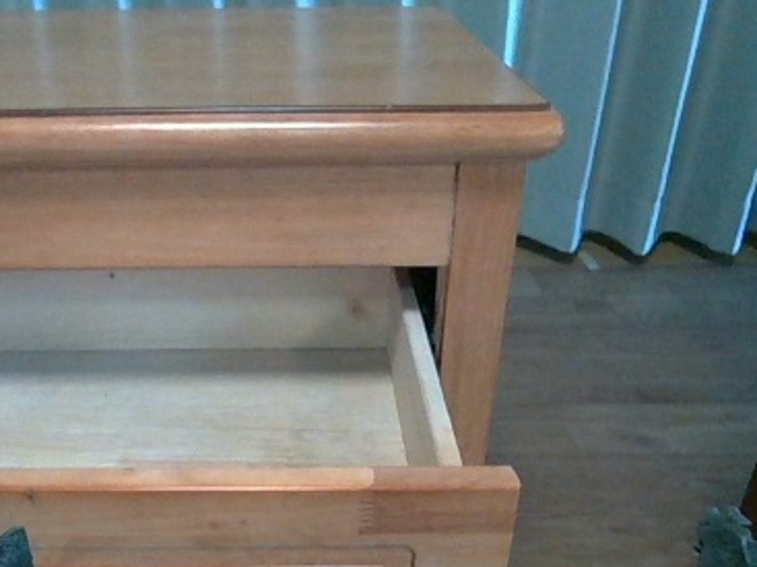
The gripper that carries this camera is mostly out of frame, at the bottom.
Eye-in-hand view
> if the hand moves 10 centimetres straight ahead, does it still fall short of the drawer at column 215, row 446
Write 1 for yes and 0 for no.
1
> Which way to the drawer at column 215, row 446 from the tool tip, left or right?
left
